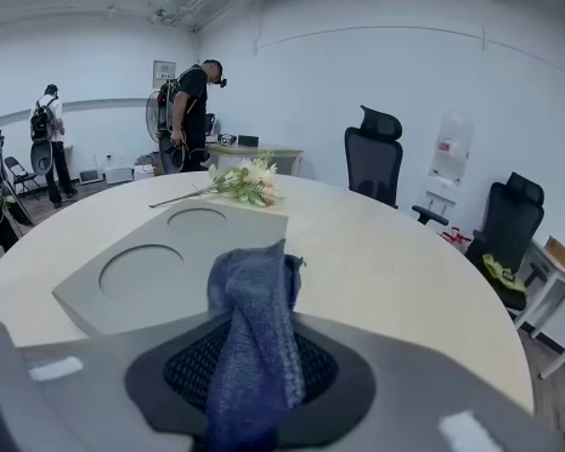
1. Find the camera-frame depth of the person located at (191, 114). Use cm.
around 122.5 cm
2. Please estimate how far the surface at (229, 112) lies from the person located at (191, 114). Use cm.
around 180.6 cm
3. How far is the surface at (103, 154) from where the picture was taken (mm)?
around 2290 mm
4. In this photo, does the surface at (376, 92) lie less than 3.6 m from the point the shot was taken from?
yes
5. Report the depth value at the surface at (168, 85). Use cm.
around 110.8 cm
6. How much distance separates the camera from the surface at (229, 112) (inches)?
around 106.5 in
